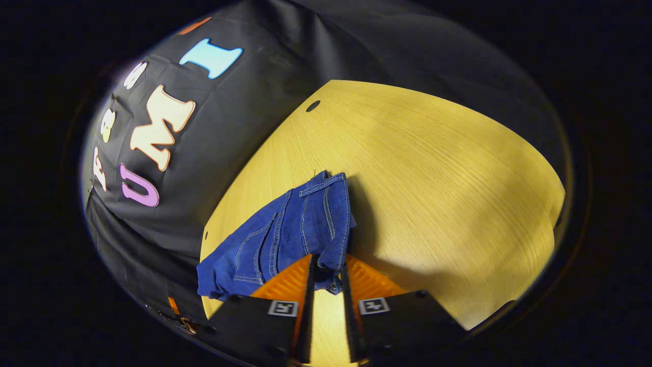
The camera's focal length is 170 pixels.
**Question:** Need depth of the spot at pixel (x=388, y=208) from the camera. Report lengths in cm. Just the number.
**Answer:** 13.4

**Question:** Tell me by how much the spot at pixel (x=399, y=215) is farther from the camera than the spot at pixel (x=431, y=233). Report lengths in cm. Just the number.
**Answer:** 2.6

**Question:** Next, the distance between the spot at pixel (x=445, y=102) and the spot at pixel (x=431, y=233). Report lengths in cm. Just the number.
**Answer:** 17.1

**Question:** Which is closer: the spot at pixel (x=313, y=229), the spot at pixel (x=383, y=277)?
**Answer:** spot at pixel (x=383, y=277)

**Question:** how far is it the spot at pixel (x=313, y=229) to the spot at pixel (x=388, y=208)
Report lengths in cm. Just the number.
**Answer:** 7.3

